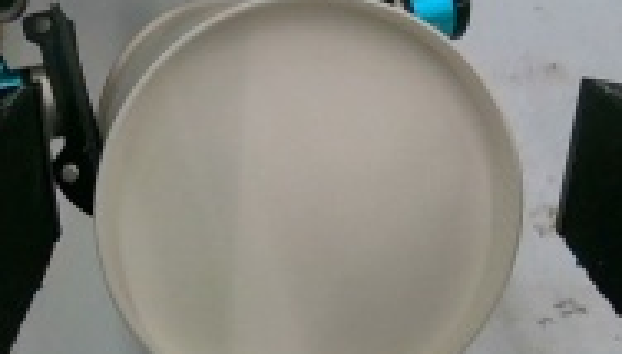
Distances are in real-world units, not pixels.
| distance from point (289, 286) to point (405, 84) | 1.2 inches |
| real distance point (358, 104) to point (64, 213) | 6.4 inches |
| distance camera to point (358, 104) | 3.6 inches |
